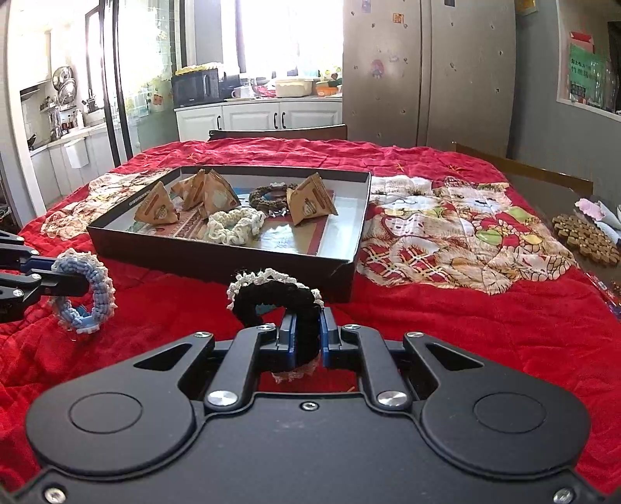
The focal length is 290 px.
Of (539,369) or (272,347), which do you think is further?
(539,369)

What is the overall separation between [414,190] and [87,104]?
13.276 ft

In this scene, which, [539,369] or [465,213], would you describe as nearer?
[539,369]

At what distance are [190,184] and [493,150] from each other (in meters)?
1.486

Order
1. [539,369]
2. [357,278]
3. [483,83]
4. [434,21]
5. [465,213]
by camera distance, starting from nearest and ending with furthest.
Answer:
1. [539,369]
2. [357,278]
3. [465,213]
4. [434,21]
5. [483,83]

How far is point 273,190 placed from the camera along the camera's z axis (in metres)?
0.389

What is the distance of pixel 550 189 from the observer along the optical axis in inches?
19.99

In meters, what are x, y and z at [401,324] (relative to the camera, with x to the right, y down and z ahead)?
(0.071, 0.062, 0.207)

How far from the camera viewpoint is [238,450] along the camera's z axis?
4.1cm

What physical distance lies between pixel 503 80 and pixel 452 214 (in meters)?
1.296

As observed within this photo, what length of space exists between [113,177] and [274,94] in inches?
62.18

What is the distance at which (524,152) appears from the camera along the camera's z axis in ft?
3.619

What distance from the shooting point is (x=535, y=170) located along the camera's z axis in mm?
639

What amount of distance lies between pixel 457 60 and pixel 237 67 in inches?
68.18

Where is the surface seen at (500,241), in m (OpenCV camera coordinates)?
(0.236, -0.003, 0.300)

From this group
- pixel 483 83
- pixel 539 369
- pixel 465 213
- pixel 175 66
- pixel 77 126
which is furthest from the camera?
pixel 77 126

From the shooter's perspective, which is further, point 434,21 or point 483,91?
point 483,91

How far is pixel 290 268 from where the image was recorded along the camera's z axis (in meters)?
0.224

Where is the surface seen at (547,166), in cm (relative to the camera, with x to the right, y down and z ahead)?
(104.7, -34.0, 90.8)

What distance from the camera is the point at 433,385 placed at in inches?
2.39

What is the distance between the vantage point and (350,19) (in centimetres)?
109.1

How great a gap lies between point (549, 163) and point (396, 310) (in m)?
1.252

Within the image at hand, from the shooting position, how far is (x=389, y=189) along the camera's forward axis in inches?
16.81
